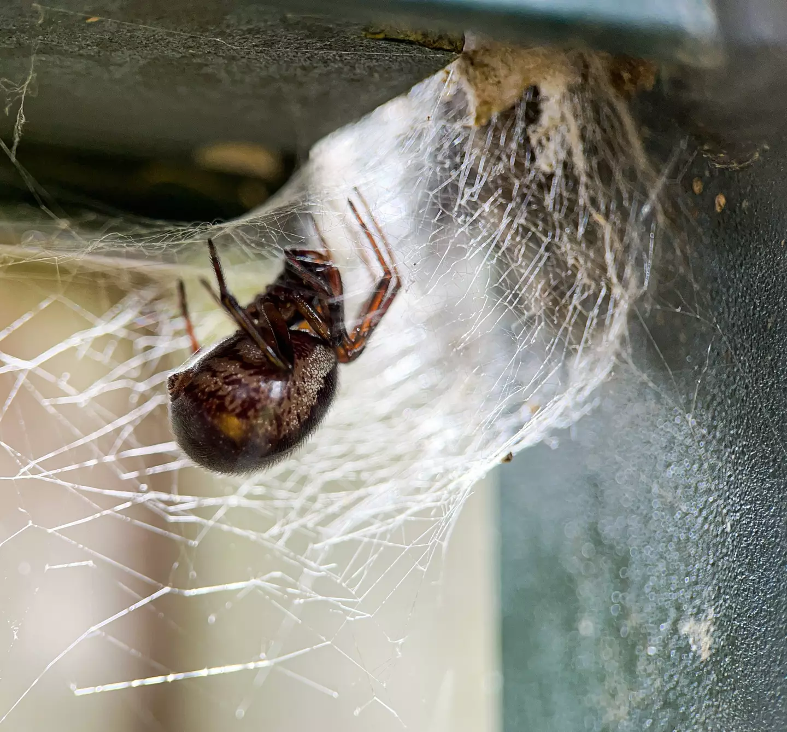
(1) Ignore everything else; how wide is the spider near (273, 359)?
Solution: 0.4 inches.
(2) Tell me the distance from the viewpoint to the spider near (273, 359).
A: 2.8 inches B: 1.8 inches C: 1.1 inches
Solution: B
